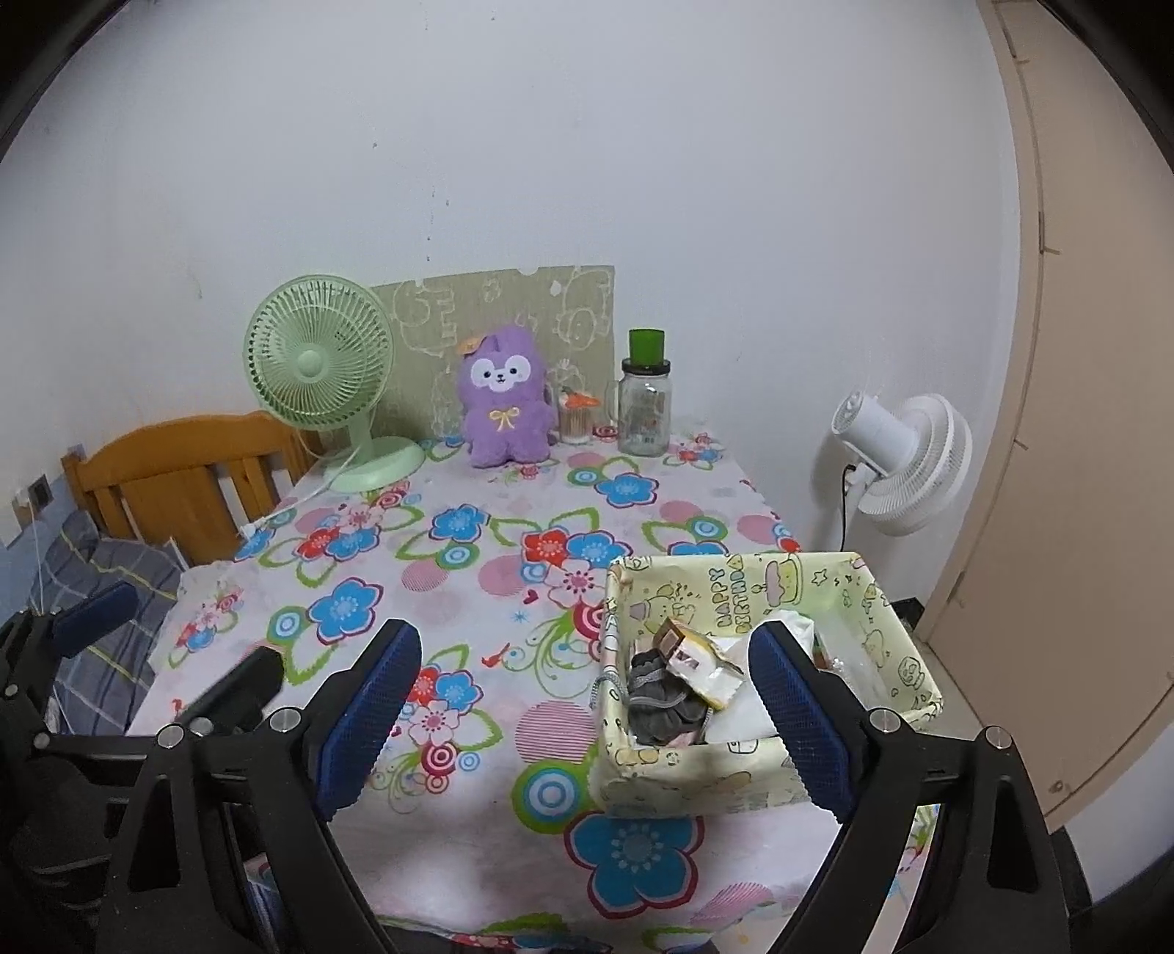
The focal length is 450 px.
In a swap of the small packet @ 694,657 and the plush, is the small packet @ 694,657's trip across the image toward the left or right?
Left
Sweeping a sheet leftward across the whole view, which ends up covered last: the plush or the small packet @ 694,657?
The plush
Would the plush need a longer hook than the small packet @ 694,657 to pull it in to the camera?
Yes
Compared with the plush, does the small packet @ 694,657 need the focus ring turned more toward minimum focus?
Yes
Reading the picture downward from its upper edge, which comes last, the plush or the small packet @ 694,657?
The small packet
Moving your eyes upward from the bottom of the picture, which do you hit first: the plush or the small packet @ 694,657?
The small packet
